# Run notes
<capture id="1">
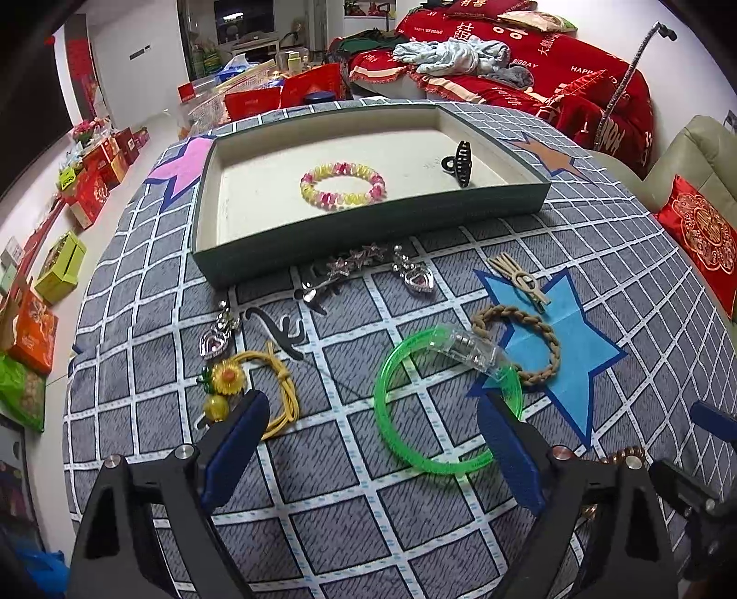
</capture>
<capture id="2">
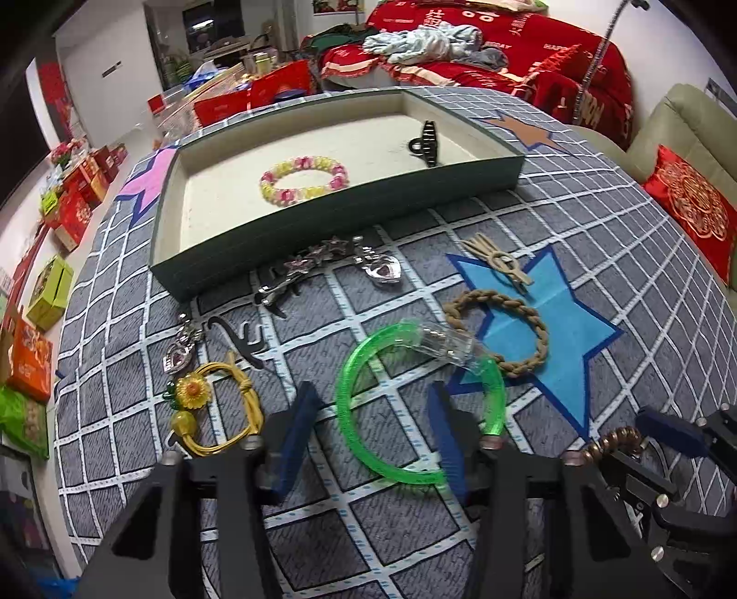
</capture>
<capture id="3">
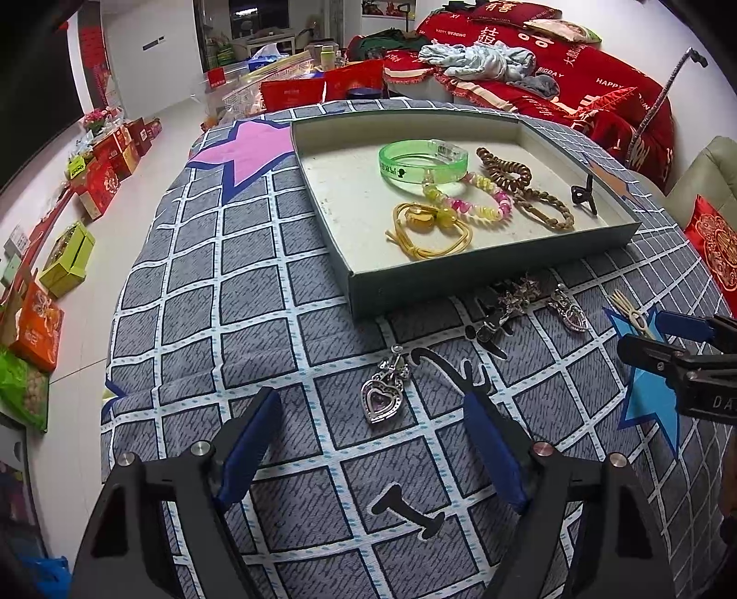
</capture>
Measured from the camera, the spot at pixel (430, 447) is 4.4 inches away.
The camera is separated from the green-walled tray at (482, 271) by 5.5 inches.
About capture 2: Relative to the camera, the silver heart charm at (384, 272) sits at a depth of 6.3 inches.
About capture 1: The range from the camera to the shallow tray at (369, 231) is 7.1 inches.
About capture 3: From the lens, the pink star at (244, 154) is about 9.9 inches away.
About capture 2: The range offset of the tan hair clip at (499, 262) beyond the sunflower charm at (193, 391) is 1.7 inches.
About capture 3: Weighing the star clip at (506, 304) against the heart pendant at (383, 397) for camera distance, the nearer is the heart pendant.
